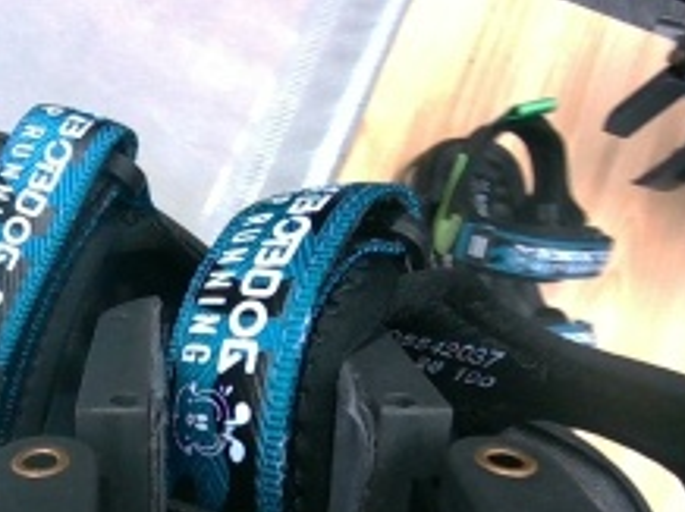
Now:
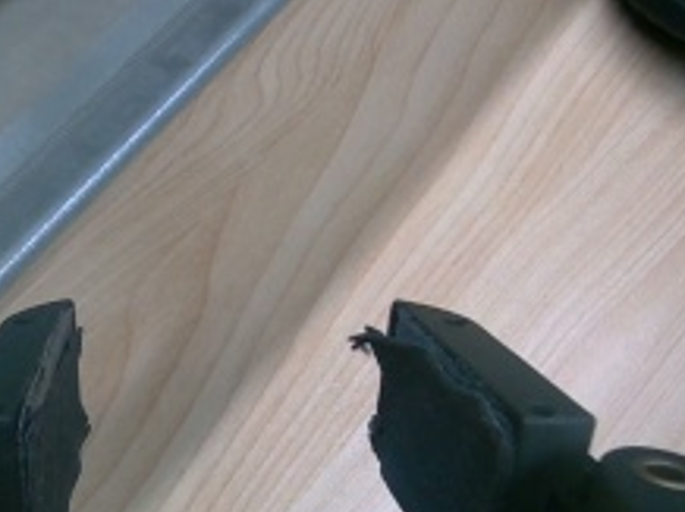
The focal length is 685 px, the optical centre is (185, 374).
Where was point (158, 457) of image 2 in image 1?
out of view
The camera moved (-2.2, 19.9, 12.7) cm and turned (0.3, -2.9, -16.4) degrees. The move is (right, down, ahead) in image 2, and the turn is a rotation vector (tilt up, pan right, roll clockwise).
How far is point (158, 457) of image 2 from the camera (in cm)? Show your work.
Match in image 1: out of view, so can't triangulate
Depth by eye ≈ 21.8 cm
